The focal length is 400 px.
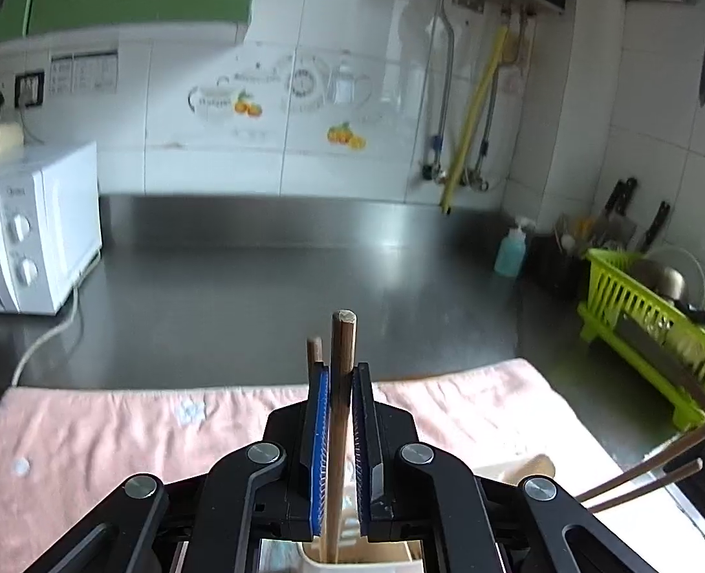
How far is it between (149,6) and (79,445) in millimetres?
578

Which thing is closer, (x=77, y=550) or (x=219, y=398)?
(x=77, y=550)

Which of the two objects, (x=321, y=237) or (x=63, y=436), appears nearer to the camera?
(x=63, y=436)

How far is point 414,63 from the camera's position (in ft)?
2.81

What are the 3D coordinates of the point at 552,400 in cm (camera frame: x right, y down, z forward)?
(30.4, 17.5, 53.8)

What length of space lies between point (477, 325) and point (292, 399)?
422 millimetres

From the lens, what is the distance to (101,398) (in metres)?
0.41

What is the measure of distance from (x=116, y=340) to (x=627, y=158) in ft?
4.15

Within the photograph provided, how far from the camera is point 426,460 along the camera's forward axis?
7.6cm

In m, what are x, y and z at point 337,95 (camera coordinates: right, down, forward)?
(-0.032, -0.444, 0.855)

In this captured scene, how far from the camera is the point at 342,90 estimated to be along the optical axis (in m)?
0.85

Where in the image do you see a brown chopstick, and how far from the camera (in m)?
[339,438], 0.123 m

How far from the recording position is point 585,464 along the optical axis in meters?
0.42

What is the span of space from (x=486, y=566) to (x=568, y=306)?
100.3 cm

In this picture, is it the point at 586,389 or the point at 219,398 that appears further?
the point at 586,389

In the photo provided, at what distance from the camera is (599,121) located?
2.970 feet

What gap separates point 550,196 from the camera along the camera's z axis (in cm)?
97.3

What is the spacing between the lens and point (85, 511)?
27.5 cm
